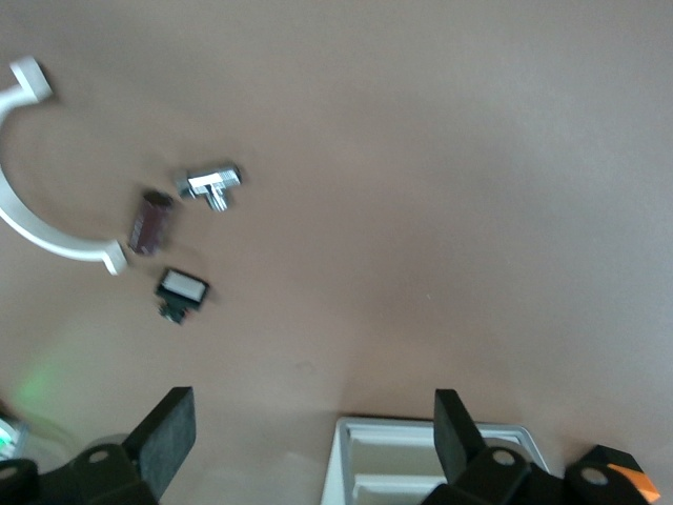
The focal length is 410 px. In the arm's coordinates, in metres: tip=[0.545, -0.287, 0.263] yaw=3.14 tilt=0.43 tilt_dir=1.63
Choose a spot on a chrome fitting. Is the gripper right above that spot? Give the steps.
Chrome fitting: pixel (211, 186)
Going straight down, the gripper lands at: (320, 184)
Gap right in the picture ≈ -0.101 m
Gap up in the picture ≈ 0.007 m
Picture right, in the arm's axes = (cos(yaw), sin(yaw)) = (cos(3.14), sin(3.14)) = (-1.000, 0.002)
Picture up, in the arm's axes = (-sin(yaw), cos(yaw)) = (-0.002, -1.000)
Move = gap right · picture right + gap up · picture up = -0.101 · (-1.000, 0.002) + 0.007 · (-0.002, -1.000) = (0.101, -0.007) m
New position = tip + move = (0.545, -0.287) + (0.101, -0.007) = (0.646, -0.294) m
Length of the move = √(0.101² + (-0.007)²) = 0.101 m
Lined up (within 0.02 m)? 0.101 ≥ 0.02, so no
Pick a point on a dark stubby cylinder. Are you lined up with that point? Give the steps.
Dark stubby cylinder: pixel (150, 221)
Going straight down, the gripper lands at: (320, 184)
Gap right in the picture ≈ -0.163 m
Gap up in the picture ≈ -0.024 m
Picture right, in the arm's axes = (cos(yaw), sin(yaw)) = (cos(3.14), sin(3.14)) = (-1.000, 0.002)
Picture up, in the arm's axes = (-sin(yaw), cos(yaw)) = (-0.002, -1.000)
Move = gap right · picture right + gap up · picture up = -0.163 · (-1.000, 0.002) + (-0.024) · (-0.002, -1.000) = (0.163, 0.024) m
New position = tip + move = (0.545, -0.287) + (0.163, 0.024) = (0.708, -0.263) m
Length of the move = √(0.163² + 0.024²) = 0.165 m
Lined up (within 0.02 m)? 0.165 ≥ 0.02, so no
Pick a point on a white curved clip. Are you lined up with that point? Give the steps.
White curved clip: pixel (42, 225)
Going straight down, the gripper lands at: (320, 184)
Gap right in the picture ≈ -0.283 m
Gap up in the picture ≈ -0.033 m
Picture right, in the arm's axes = (cos(yaw), sin(yaw)) = (cos(3.14), sin(3.14)) = (-1.000, 0.002)
Picture up, in the arm's axes = (-sin(yaw), cos(yaw)) = (-0.002, -1.000)
Move = gap right · picture right + gap up · picture up = -0.283 · (-1.000, 0.002) + (-0.033) · (-0.002, -1.000) = (0.283, 0.032) m
New position = tip + move = (0.545, -0.287) + (0.283, 0.032) = (0.828, -0.255) m
Length of the move = √(0.283² + 0.032²) = 0.285 m
Lined up (within 0.02 m)? 0.285 ≥ 0.02, so no
